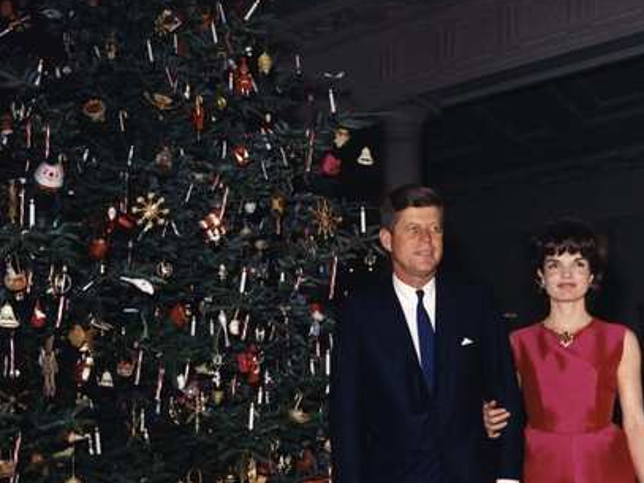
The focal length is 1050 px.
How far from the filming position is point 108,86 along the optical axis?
4.96m

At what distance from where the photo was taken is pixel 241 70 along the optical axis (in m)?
5.01

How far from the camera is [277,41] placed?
18.0 feet

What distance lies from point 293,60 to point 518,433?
10.6 meters

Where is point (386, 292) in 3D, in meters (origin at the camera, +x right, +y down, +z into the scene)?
(0.22, 0.17, 3.55)

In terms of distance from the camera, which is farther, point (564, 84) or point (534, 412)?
point (564, 84)

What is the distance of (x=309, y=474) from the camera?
484cm

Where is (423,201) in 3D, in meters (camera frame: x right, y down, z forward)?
(0.34, -0.13, 3.50)

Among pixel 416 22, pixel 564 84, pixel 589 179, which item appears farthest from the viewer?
pixel 589 179

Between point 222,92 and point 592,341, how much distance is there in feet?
7.20

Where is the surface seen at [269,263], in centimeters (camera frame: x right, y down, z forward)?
(-25, 11, 512)

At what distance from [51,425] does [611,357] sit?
215 centimetres

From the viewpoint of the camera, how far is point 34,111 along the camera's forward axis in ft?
15.3

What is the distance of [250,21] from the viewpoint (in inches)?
198

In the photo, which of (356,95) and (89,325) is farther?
(356,95)

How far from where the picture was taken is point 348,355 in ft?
11.4

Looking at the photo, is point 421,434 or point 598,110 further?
point 598,110

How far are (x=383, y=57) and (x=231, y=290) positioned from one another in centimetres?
903

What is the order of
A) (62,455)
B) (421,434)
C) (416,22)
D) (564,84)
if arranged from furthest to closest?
(564,84)
(416,22)
(62,455)
(421,434)

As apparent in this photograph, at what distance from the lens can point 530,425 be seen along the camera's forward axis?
3.74 meters

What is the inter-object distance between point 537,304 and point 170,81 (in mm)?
16018

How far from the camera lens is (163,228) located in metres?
4.76

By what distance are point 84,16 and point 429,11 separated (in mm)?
8271
